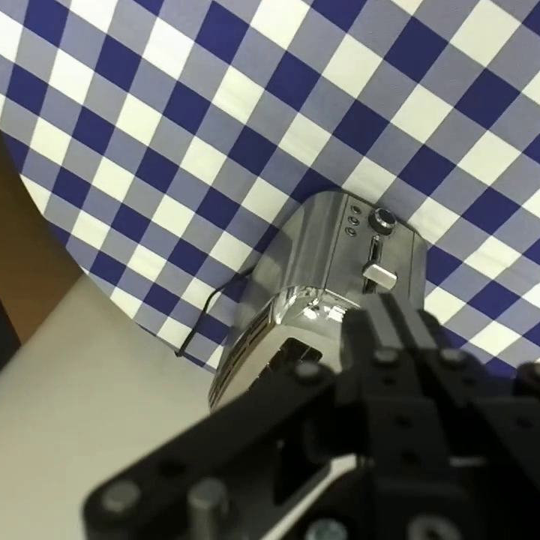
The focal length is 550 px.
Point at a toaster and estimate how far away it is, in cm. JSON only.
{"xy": [343, 253], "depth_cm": 50.9}
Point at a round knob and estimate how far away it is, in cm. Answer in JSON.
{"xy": [380, 218], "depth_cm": 54.5}
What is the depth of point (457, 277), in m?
0.62
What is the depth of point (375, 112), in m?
0.54
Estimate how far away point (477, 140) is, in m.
0.53
